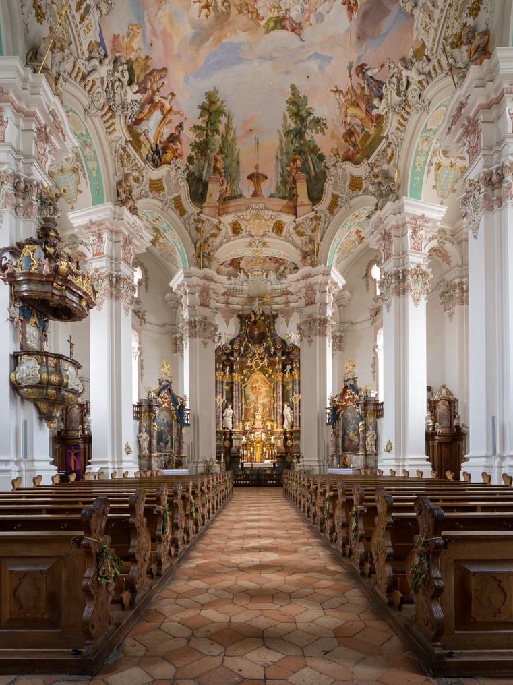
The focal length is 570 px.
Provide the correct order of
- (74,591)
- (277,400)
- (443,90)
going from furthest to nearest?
(277,400), (443,90), (74,591)

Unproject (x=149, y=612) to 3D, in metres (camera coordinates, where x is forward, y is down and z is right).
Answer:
(4.66, 2.19, -0.87)

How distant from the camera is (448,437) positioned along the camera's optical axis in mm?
17049

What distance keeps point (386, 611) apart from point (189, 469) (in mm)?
15391

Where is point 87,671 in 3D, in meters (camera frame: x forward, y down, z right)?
(3.36, 1.93, -0.99)

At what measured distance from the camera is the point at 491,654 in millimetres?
3363

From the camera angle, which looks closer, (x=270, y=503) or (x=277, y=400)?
(x=270, y=503)

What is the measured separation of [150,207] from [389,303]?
7868mm

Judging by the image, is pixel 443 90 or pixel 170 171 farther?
pixel 170 171

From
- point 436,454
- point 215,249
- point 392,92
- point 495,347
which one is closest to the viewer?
point 495,347

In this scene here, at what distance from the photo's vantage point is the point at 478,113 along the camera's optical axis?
9.05 meters

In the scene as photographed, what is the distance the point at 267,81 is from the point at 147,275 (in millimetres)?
9176

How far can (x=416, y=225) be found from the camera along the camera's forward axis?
1372 centimetres

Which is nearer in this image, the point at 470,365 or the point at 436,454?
the point at 470,365

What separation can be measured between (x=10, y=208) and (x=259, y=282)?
19.4m

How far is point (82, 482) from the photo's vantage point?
31.9 ft

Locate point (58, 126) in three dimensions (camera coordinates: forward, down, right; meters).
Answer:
(9.24, -3.49, -3.20)

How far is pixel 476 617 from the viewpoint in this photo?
11.2ft

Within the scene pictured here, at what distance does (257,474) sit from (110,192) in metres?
14.9

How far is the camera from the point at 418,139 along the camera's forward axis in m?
13.1

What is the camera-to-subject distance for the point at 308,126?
58.8 ft

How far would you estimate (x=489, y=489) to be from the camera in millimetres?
6428

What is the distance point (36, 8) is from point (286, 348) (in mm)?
19250
